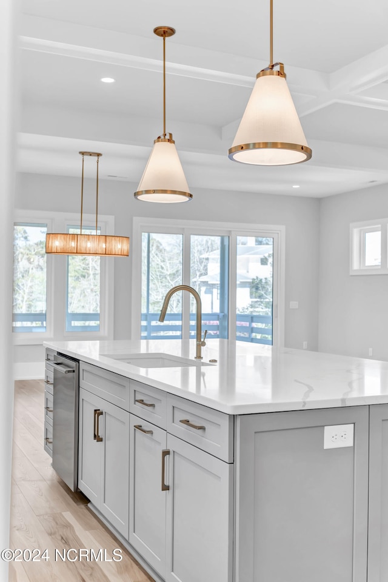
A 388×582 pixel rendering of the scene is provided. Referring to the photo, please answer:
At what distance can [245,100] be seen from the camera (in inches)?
202

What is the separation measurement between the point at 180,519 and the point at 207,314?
20.6 feet

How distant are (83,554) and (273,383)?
1.25m

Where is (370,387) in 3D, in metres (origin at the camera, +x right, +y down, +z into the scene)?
(0.67, 0.37, 2.08)

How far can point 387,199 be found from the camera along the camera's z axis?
7.64 m

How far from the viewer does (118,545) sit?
8.71 feet

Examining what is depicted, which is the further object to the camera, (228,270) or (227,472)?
(228,270)

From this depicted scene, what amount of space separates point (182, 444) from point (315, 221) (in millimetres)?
7423

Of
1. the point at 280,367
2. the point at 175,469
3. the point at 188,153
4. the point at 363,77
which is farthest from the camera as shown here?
the point at 188,153

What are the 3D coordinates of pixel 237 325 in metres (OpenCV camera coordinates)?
(0.68, 0.54, 8.50)

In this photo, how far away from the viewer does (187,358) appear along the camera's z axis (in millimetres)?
3123

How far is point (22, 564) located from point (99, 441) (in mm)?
677

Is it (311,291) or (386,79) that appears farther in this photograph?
(311,291)

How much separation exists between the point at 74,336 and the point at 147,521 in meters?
5.50

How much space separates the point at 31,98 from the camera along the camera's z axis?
514 centimetres

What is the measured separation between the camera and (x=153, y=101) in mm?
5250

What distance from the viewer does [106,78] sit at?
466 cm

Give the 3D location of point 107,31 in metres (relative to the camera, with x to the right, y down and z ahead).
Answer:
(-0.61, -1.81, 3.85)

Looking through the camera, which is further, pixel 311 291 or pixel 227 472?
pixel 311 291

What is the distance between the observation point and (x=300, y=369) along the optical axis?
2.57 meters

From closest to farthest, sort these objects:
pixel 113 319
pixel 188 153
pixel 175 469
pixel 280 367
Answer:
pixel 175 469, pixel 280 367, pixel 188 153, pixel 113 319

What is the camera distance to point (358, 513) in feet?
6.28

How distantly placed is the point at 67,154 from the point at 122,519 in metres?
4.54
